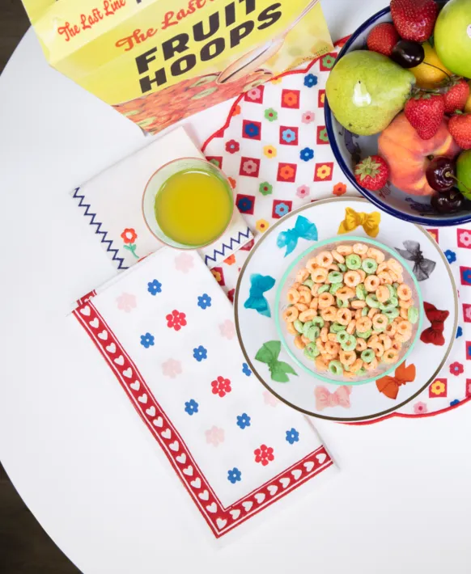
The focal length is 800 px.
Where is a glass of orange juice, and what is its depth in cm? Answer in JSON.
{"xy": [188, 203], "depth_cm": 74.0}
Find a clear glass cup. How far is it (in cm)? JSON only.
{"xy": [159, 185], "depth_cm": 73.3}
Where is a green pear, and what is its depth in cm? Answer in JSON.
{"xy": [367, 91], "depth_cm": 64.2}
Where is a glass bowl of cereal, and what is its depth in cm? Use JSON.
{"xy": [348, 310], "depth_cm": 71.9}
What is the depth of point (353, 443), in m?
0.739
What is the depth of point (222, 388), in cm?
74.1
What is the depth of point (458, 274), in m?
0.728
